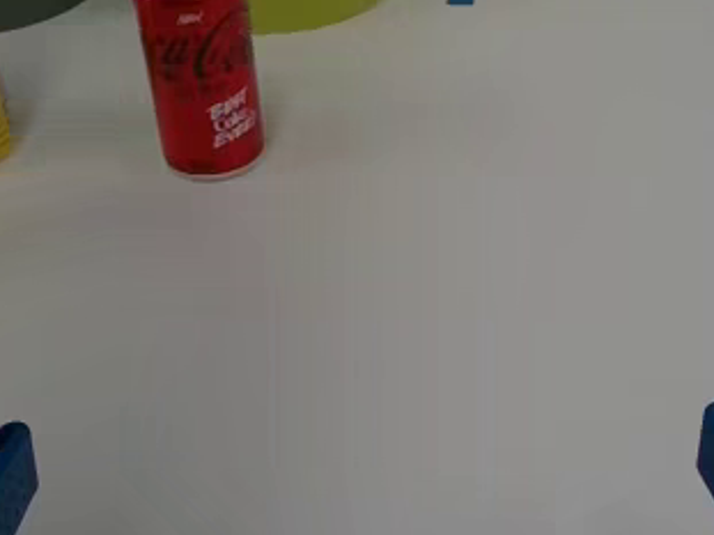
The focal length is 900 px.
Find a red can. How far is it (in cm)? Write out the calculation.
Location: (193, 21)
Opposite edges: (148, 69), (251, 56)
Apparent span = sqrt((251 - 148)**2 + (69 - 56)**2) = 104 px
Physical span ~ 4.8 cm
Distance from the camera = focal length * physical span / apparent span = 900 * 4.8 / 104 = 41.5 cm
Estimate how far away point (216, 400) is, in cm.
32.8
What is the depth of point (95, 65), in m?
0.562
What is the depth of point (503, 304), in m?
0.364
